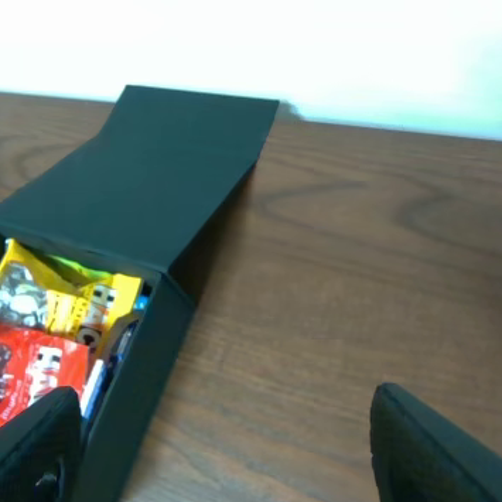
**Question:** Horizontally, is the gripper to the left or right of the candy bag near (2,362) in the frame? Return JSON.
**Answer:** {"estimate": "right"}

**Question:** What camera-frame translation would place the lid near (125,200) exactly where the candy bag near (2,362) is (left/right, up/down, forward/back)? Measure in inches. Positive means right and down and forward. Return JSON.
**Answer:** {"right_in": -3.3, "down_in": 5.3, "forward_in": -2.6}

